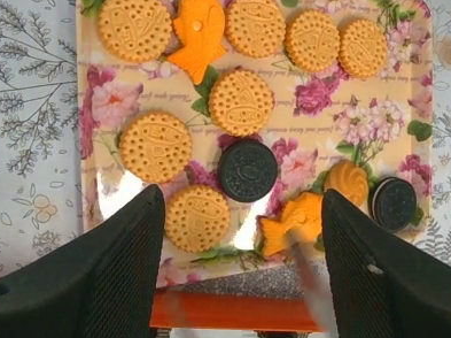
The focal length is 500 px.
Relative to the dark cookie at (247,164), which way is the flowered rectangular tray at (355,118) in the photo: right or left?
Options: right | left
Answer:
right
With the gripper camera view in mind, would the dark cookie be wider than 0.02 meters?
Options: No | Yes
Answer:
Yes
